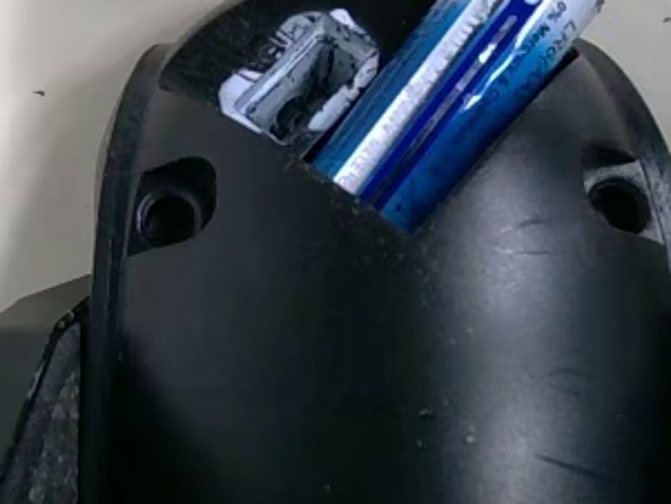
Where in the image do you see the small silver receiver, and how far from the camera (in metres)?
(299, 74), 0.085 metres

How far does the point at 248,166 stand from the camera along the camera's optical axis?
8.3 cm

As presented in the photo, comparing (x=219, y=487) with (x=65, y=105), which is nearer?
(x=219, y=487)

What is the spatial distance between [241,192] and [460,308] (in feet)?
0.07

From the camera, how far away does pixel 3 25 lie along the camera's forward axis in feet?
0.37

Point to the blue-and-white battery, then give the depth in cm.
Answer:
[462, 70], 8.1 cm

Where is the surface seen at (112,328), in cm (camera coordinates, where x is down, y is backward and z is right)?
(0.7, -7.8, -2.0)

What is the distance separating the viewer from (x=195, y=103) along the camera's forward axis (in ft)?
0.28

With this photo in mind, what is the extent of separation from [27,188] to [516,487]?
0.223 feet

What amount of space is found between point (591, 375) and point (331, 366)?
0.02 meters

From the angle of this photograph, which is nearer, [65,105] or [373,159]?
[373,159]

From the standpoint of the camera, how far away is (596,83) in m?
0.09

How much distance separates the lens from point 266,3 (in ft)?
0.29

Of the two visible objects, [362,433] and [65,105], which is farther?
[65,105]

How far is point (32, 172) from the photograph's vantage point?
0.354 ft

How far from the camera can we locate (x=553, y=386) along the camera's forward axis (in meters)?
0.08

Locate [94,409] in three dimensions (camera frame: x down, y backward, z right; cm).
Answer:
(1.4, -7.6, -2.1)

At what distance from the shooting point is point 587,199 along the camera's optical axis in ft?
0.28
